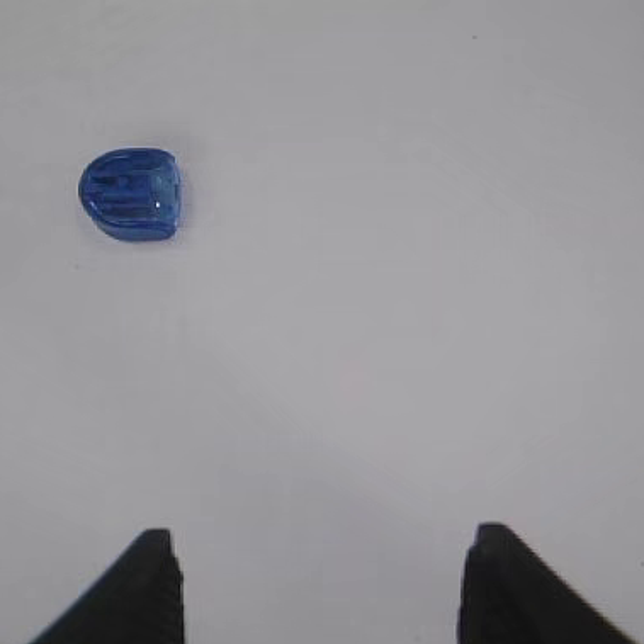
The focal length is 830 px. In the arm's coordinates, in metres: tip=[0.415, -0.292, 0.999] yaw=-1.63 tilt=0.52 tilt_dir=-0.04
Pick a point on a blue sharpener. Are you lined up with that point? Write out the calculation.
Blue sharpener: pixel (131, 191)
Going straight down, the gripper lands at: (315, 489)
Offset right in the picture ≈ -0.075 m
Offset up in the picture ≈ 0.124 m
Picture right, in the arm's axes = (cos(yaw), sin(yaw)) = (cos(-1.63), sin(-1.63)) = (-0.059, -0.998)
Picture up, in the arm's axes = (-sin(yaw), cos(yaw)) = (0.998, -0.059)
Move = offset right × picture right + offset up × picture up = -0.075 × (-0.059, -0.998) + 0.124 × (0.998, -0.059) = (0.128, 0.068) m
New position = tip + move = (0.415, -0.292) + (0.128, 0.068) = (0.543, -0.224) m
Length of the move = √(0.128² + 0.068²) = 0.145 m
Lined up (within 0.02 m)? 0.145 ≥ 0.02, so no
